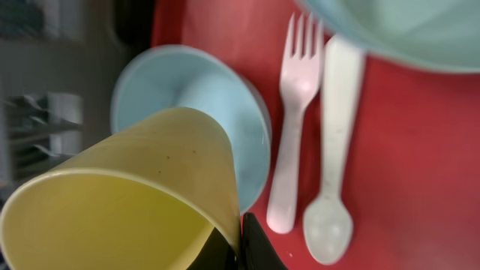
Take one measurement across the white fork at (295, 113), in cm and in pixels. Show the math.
Real span ≈ 15.9 cm
Endpoints: (278, 232), (309, 16)
Apparent span = √((309 - 278)² + (232 - 16)²) = 218 px
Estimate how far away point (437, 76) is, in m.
0.13
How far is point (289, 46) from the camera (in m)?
0.15
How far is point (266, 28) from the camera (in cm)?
16.1
